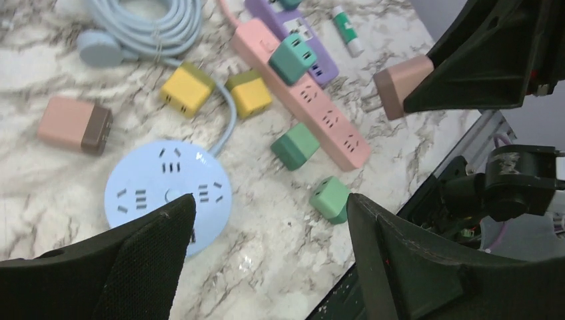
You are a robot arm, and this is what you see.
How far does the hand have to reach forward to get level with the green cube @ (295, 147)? Approx. 5.8 inches.
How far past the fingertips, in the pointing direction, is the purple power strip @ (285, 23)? Approx. 11.8 inches.
